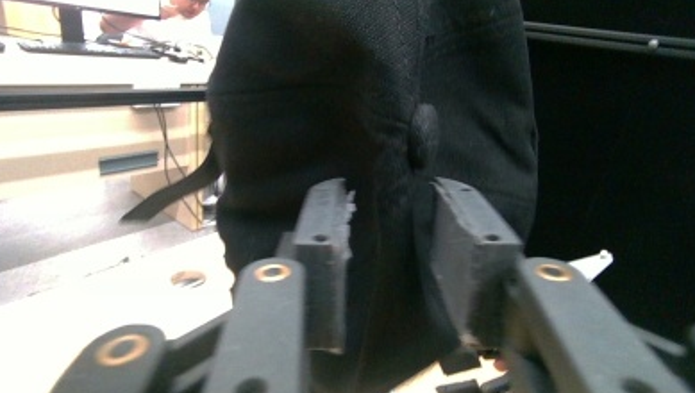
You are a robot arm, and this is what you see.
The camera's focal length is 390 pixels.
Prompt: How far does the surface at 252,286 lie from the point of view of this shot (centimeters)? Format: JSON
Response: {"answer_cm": 6.7}

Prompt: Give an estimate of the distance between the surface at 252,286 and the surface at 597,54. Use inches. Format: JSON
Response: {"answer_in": 46.1}

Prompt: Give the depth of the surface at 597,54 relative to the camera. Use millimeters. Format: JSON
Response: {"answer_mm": 965}

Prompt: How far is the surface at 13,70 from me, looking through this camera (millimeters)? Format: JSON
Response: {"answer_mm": 1112}

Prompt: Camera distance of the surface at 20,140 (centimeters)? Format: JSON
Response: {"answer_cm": 117.4}

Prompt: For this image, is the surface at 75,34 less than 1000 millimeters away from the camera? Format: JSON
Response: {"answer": false}

